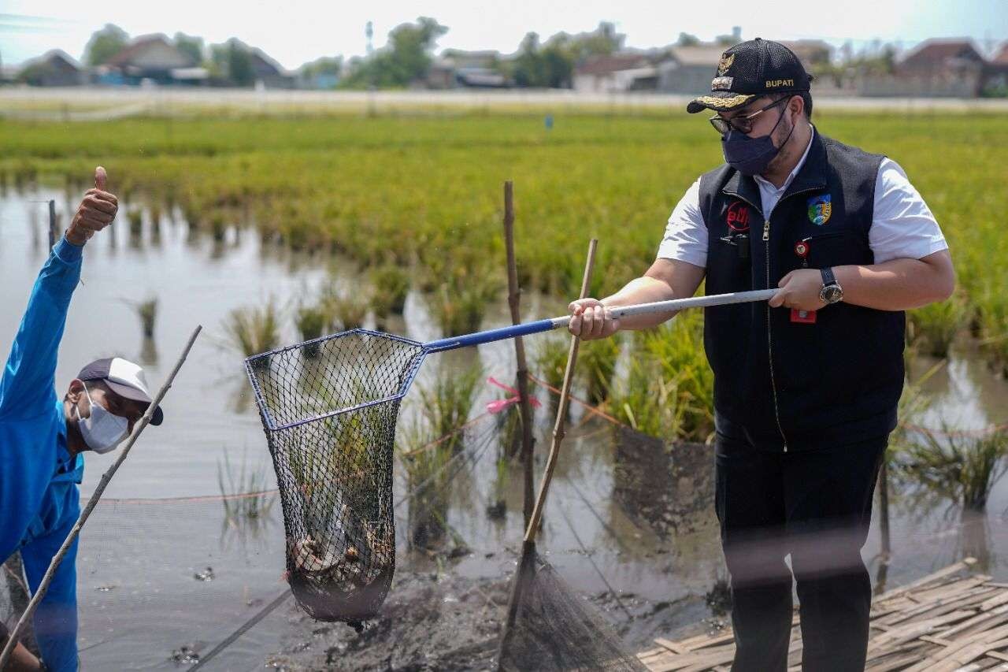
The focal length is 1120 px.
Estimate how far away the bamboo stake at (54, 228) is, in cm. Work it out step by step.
Edge pixels: (53, 199), (53, 248)
Real size: about 13.6 cm
Size in the image = 248 - 199 = 49 px
Depth = focal length * real size / size in the image = 1120 * 13.6 / 49 = 310.9 cm
